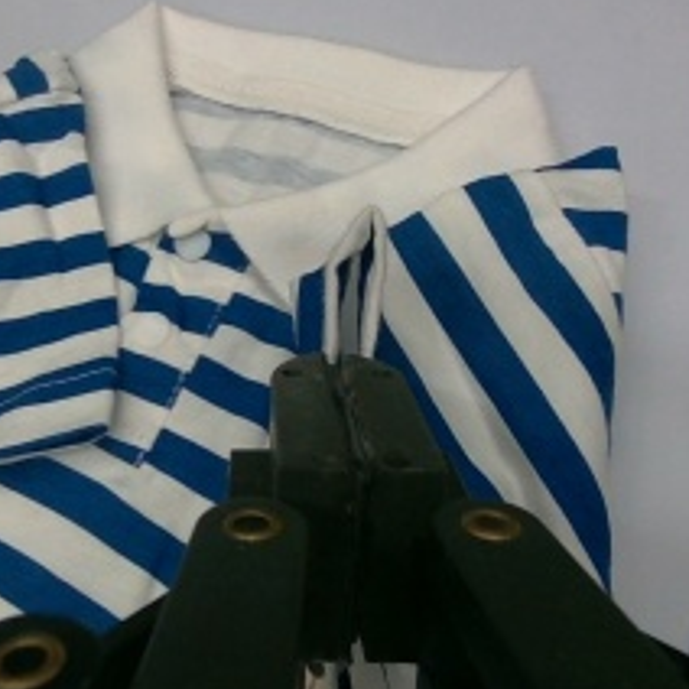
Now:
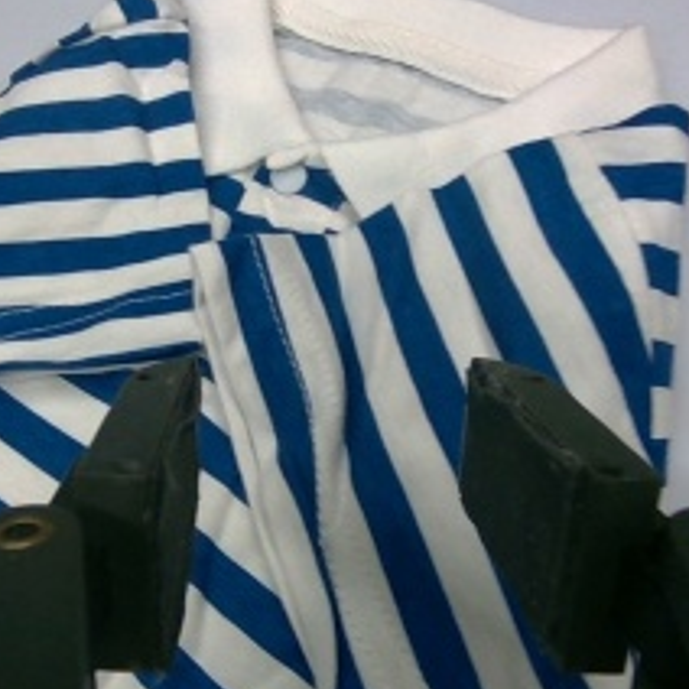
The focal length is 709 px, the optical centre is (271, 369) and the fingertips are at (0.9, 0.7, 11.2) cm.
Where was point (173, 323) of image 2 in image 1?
[80, 406]
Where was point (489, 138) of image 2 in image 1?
[387, 187]
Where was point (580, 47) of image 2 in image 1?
[471, 89]
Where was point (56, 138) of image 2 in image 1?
out of view
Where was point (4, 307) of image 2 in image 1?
out of view
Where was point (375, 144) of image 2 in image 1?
[274, 204]
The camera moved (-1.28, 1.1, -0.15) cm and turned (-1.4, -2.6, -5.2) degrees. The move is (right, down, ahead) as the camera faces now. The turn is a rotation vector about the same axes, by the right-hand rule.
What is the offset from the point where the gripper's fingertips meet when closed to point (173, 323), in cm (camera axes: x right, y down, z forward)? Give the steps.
In image 1: (80, 406)
Lens distortion: small
Corrected for the turn = (80, 406) rotated by (1.4, 2.6, 5.2) degrees = (112, 373)
Shift in x = 112 - 173 = -61 px
Pixels from centre = 112 - 271 = -159 px
Depth = (focal length * move right - pixels from centre * move ahead) / shift = (709 * (-1.28) - (-159) * (-0.15)) / (-61) = (-907.52 - 23.85) / (-61) = -931.37 / (-61) = 15.3 cm
Right of the camera = (x - centre x) * depth / focal length = (173 - 271) * 15.3 / 709 = -2.1 cm
Down from the camera = (y - centre y) * depth / focal length = (323 - 369) * 15.3 / 709 = -1.0 cm
From the fingertips = (right, down, depth) - fingertips = (-2.1, -1.0, 15.3) - (0.9, 0.7, 11.2) = (-3.0, -1.7, 4.1) cm
Would the fingertips close on that exact spot? no
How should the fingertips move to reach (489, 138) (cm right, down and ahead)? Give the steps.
In image 1: (387, 187)
Lens distortion: small
Corrected for the turn = (387, 187) rotated by (1.4, 2.6, 5.2) degrees = (438, 180)
Shift in x = 438 - 489 = -51 px
Pixels from centre = 438 - 271 = 167 px
Depth = (focal length * move right - pixels from centre * move ahead) / shift = (709 * (-1.28) - 167 * (-0.15)) / (-51) = (-907.52 - (-25.05)) / (-51) = -882.47 / (-51) = 17.3 cm
Right of the camera = (x - centre x) * depth / focal length = (489 - 271) * 17.3 / 709 = 5.3 cm
Down from the camera = (y - centre y) * depth / focal length = (138 - 369) * 17.3 / 709 = -5.6 cm
From the fingertips = (right, down, depth) - fingertips = (5.3, -5.6, 17.3) - (0.9, 0.7, 11.2) = (4.4, -6.3, 6.1) cm
Would the fingertips close on that exact spot? no
